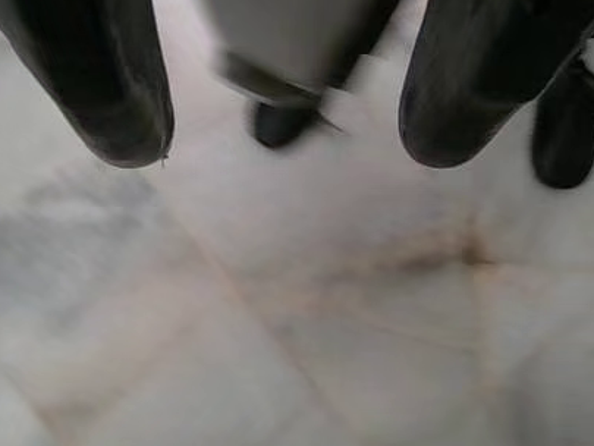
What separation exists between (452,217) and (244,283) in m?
0.229

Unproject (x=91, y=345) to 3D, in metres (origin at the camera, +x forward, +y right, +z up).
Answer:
(0.617, -0.218, -0.129)

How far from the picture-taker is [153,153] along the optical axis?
99 mm

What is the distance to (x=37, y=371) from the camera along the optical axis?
617 millimetres

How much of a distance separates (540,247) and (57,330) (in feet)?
1.687

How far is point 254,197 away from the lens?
2.027ft

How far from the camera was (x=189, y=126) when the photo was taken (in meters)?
0.613

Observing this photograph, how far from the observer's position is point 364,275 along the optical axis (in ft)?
2.039

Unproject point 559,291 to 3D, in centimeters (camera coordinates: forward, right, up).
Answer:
(62.3, 27.1, -7.0)

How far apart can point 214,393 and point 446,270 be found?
10.78 inches

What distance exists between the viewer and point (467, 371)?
2.046 ft

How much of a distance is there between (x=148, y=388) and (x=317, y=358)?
179 mm

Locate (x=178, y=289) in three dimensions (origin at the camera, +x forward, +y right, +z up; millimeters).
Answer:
(618, -126, -70)

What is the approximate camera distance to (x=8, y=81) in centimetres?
60.8

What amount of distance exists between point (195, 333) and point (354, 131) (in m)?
0.270

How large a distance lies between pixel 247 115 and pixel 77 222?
0.213 m

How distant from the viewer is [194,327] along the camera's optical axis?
61.9 cm

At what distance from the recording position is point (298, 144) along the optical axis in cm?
61.7
